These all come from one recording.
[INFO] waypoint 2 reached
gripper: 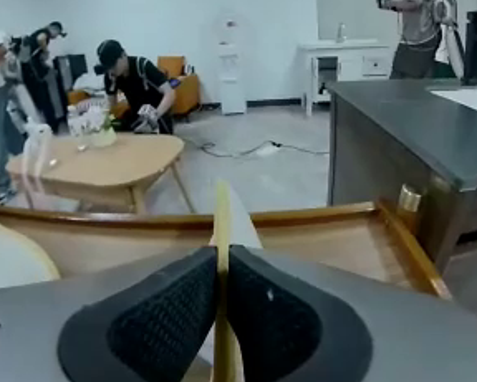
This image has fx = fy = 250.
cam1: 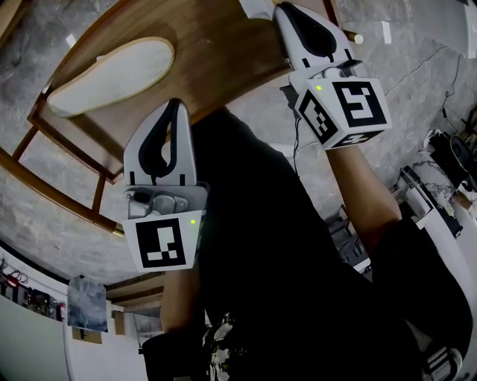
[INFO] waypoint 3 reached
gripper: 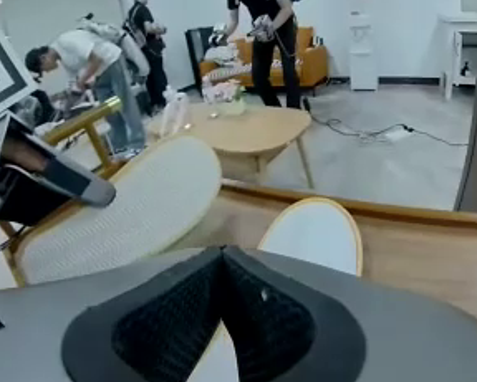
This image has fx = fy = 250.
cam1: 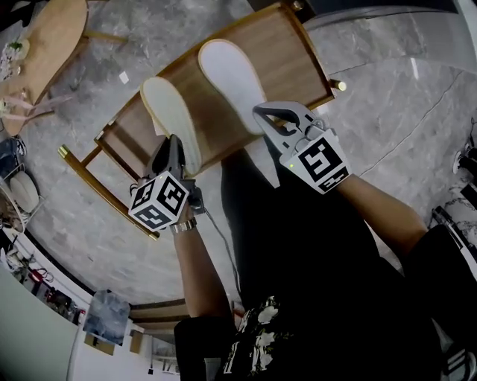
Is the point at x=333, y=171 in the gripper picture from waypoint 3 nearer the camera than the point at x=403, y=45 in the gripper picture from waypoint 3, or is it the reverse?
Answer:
the point at x=333, y=171 in the gripper picture from waypoint 3
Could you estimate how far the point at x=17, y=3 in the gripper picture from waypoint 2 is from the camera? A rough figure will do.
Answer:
211 centimetres or so.
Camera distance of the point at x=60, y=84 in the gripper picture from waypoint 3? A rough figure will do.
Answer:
I'd estimate 259 centimetres.
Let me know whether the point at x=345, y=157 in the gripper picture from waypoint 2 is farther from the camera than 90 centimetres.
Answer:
No.
